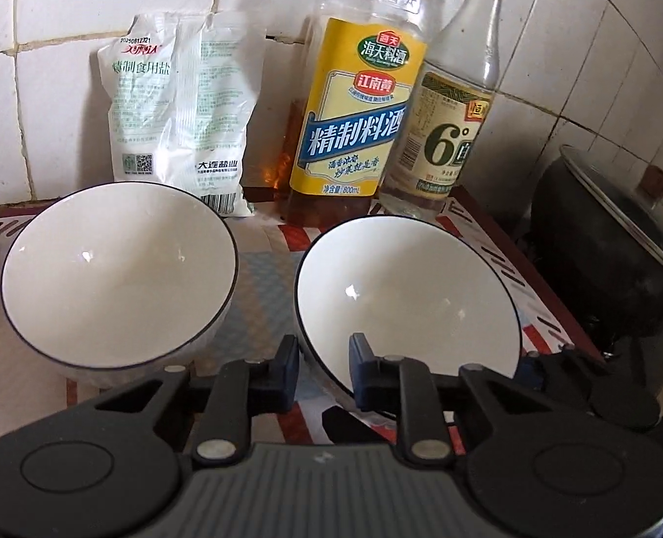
Can you measure the vinegar bottle at (454,118) to the yellow-labelled cooking wine bottle at (356,104)? Use millimeters. A rough figure will do.
Answer: 92 mm.
Need to know if the salt bag at (175,108) is further from the camera than the black lidded pot at (611,250). Reply YES or NO.
Answer: NO.
Does the vinegar bottle at (454,118) or the yellow-labelled cooking wine bottle at (356,104) sit farther from the camera?
Answer: The vinegar bottle.
How far do you reckon the black lidded pot at (611,250) is from point (440,442)? Use millimeters. A rough figure will do.
Answer: 337 mm.
